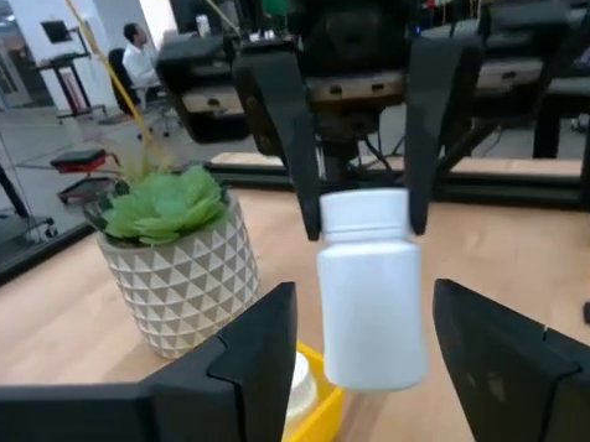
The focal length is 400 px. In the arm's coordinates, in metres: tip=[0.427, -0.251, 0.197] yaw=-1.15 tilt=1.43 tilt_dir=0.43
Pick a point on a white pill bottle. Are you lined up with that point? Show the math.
White pill bottle: pixel (372, 307)
Going straight down, the gripper lands: below the picture
Error right in the picture ~ 0.004 m
Error up in the picture ~ 0.022 m
Picture right, in the arm's axes = (cos(yaw), sin(yaw)) = (cos(-1.15), sin(-1.15)) = (0.408, -0.913)
Picture up, in the arm's axes = (-sin(yaw), cos(yaw)) = (0.913, 0.408)
Move = error right * picture right + error up * picture up = 0.004 * (0.408, -0.913) + 0.022 * (0.913, 0.408) = (0.022, 0.005) m
Goal = tip + move = (0.427, -0.251) + (0.022, 0.005) = (0.449, -0.246) m
Distance to move = sqrt(0.022**2 + 0.005**2) = 0.023 m
Lined up (within 0.02 m)? 0.023 >= 0.02, so no
